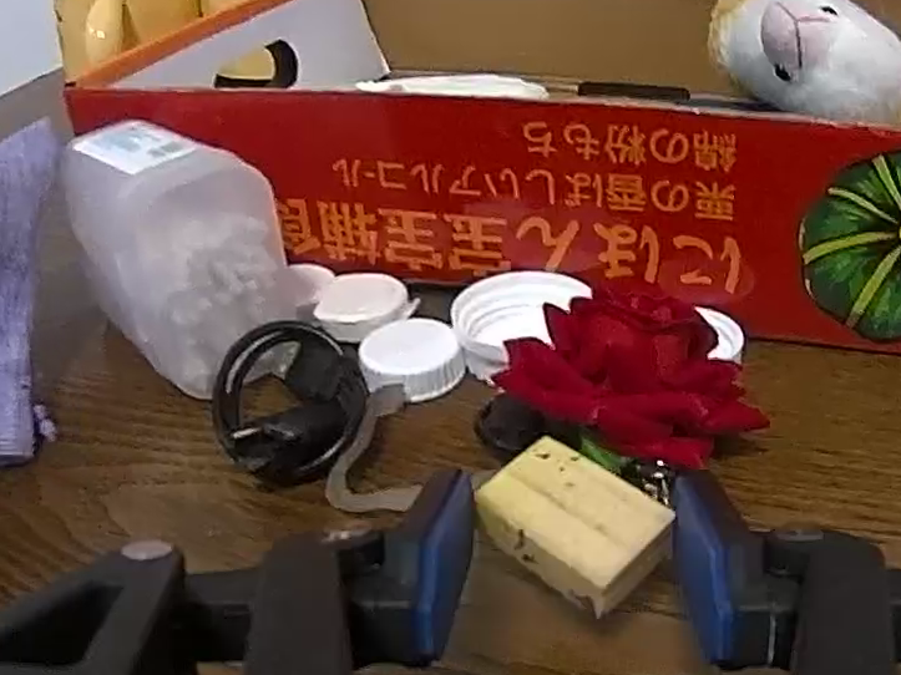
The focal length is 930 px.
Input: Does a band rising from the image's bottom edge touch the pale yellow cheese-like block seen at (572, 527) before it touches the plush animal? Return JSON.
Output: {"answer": "yes"}
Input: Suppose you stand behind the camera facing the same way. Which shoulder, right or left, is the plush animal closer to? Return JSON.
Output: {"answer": "right"}
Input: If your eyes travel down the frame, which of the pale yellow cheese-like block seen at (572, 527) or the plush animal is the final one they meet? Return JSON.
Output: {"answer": "the pale yellow cheese-like block"}
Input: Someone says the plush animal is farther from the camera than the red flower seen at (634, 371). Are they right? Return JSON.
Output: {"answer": "yes"}
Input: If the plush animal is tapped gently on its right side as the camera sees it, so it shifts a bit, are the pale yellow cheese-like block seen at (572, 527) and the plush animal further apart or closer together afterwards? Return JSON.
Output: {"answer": "closer together"}
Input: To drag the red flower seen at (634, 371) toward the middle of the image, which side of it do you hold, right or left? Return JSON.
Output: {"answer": "left"}
